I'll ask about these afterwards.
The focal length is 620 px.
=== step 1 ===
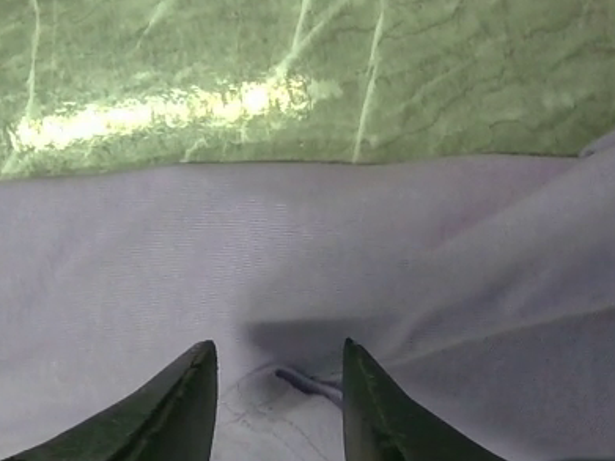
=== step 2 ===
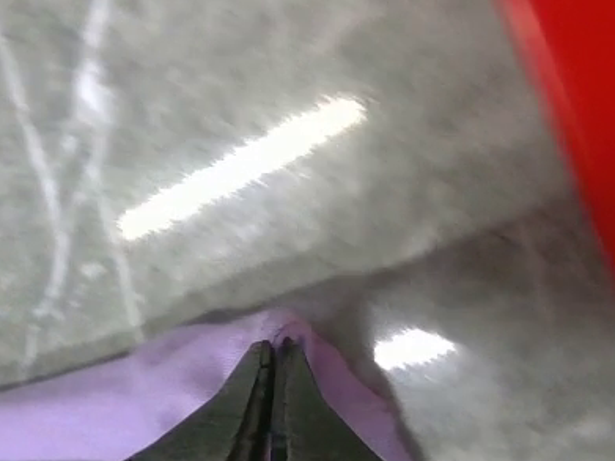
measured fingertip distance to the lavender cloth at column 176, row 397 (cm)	6
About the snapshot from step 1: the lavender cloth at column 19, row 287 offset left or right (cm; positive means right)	-8
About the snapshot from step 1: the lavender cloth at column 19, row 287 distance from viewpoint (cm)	20
